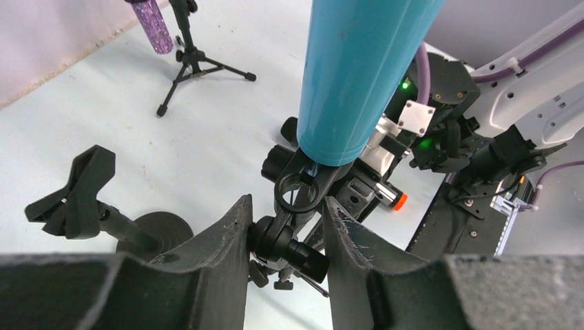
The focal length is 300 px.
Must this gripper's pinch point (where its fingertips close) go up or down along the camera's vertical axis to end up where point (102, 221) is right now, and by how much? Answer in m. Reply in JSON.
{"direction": "down", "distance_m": 0.034}

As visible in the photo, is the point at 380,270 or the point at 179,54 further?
the point at 179,54

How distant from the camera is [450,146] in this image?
0.961 feet

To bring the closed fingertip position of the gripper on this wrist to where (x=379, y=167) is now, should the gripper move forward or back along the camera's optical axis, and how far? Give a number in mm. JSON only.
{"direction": "forward", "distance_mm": 86}

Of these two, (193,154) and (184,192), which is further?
(193,154)

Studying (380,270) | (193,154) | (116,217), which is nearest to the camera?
(380,270)

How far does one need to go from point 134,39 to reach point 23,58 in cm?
19.1

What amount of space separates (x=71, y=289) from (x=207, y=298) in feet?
0.12

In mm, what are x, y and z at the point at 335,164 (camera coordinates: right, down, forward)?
(17, 0, 122)

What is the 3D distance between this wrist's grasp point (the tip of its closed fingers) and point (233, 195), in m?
0.36

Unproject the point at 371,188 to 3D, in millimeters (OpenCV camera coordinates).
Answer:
(61, 18, 233)

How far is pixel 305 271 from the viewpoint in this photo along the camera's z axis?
0.12 metres

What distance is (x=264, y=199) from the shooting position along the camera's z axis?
492mm

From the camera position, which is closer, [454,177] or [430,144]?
[430,144]

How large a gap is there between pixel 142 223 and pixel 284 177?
0.40 m

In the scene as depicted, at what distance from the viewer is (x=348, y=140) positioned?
0.356 ft

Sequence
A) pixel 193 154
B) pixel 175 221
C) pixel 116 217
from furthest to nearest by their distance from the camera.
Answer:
pixel 193 154 → pixel 175 221 → pixel 116 217

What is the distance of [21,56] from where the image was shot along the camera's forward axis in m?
0.52

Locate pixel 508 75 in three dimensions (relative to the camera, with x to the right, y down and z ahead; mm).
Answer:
(198, -83, 270)

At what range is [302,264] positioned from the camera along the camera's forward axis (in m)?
0.12

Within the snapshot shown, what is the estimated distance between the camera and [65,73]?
0.57 metres

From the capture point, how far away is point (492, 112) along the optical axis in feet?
0.93

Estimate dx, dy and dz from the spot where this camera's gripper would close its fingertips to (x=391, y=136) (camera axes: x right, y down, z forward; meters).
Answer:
(0.065, -0.038, 0.042)

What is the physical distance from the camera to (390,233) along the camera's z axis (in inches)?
19.10

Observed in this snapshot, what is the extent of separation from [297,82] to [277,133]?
5.21 inches

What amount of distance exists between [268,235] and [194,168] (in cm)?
41.9

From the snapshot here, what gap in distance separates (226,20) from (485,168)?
2.002 ft
